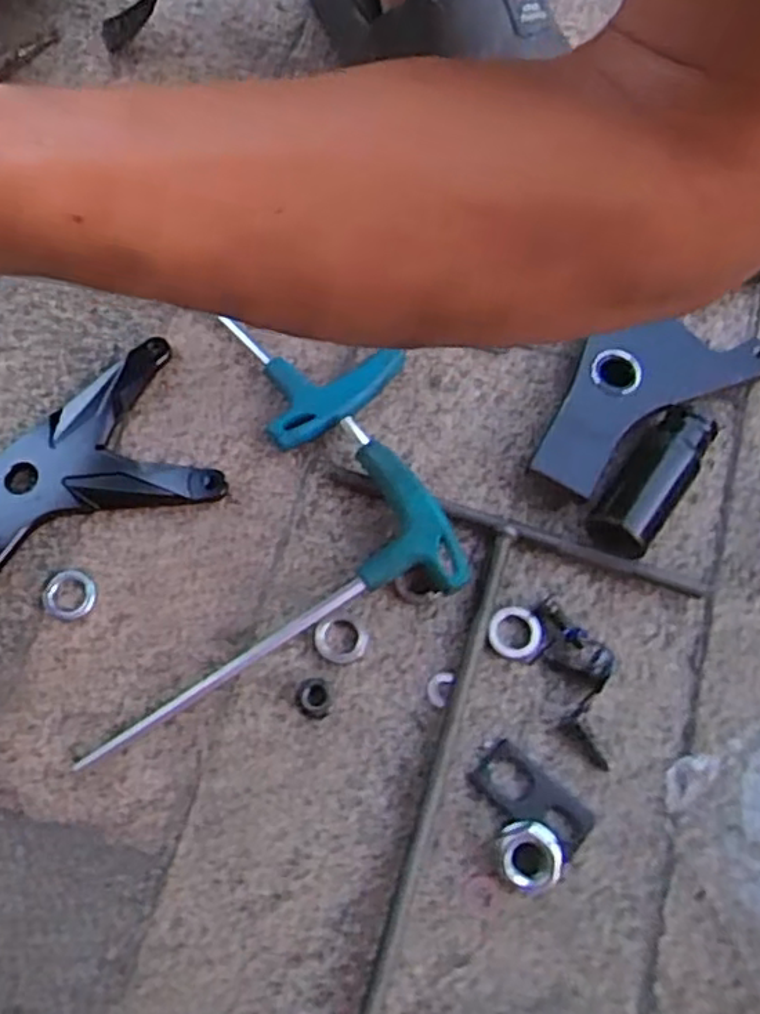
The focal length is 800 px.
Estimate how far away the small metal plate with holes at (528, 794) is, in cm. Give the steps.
Edge pixels: (478, 758), (581, 845)
True size ≈ 5.8 cm
Size in pixels = √((581 − 478)² + (845 − 758)²) = 135 px
Depth = focal length × true size ÷ size in pixels = 800 × 5.8 ÷ 135 = 34.4 cm
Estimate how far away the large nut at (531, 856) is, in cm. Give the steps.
Edge pixels: (531, 820), (531, 893)
True size ≈ 3.0 cm
Size in pixels = 893 − 820 = 73 px
Depth = focal length × true size ÷ size in pixels = 800 × 3.0 ÷ 73 = 32.9 cm
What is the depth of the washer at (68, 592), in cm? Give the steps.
Edge pixels: (39, 595), (97, 595)
True size ≈ 2.8 cm
Size in pixels = 97 − 39 = 58 px
Depth = focal length × true size ÷ size in pixels = 800 × 2.8 ÷ 58 = 38.6 cm
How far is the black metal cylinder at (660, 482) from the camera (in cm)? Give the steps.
Edge pixels: (697, 411), (605, 551)
True size ≈ 8.0 cm
Size in pixels = √((697 − 605)² + (551 − 411)²) = 168 px
Depth = focal length × true size ÷ size in pixels = 800 × 8.0 ÷ 168 = 38.1 cm
